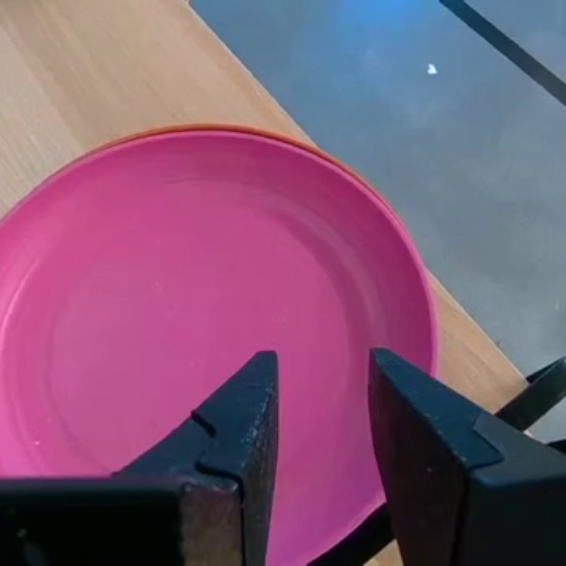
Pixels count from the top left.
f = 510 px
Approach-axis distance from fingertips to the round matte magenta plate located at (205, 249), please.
Approx. 0.135 m
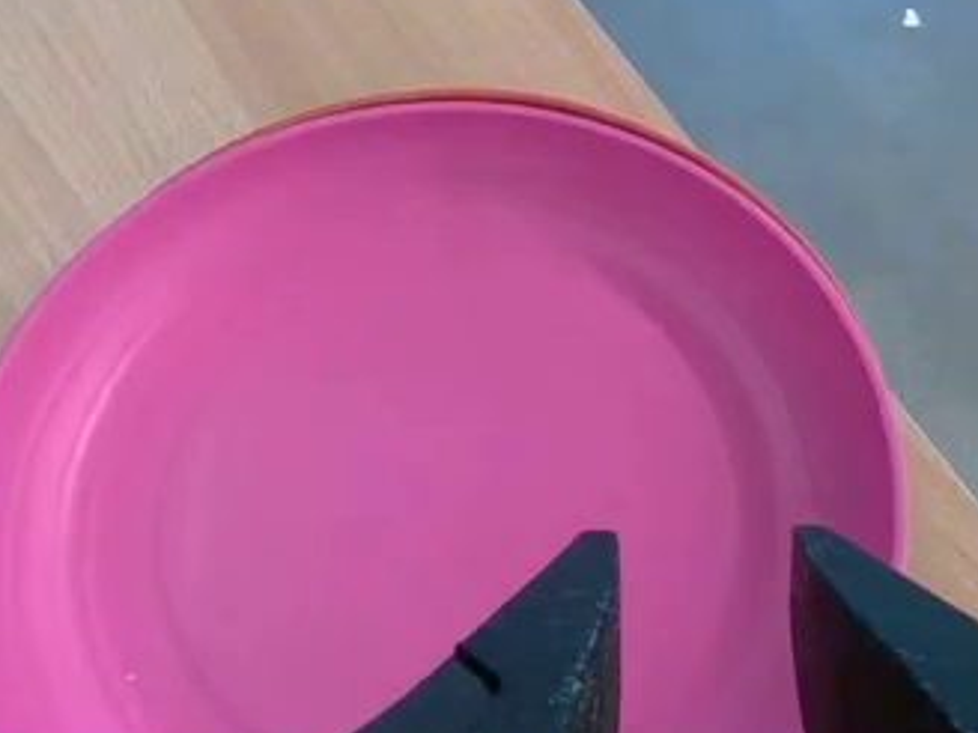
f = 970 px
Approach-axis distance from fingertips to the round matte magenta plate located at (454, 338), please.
Approx. 0.133 m
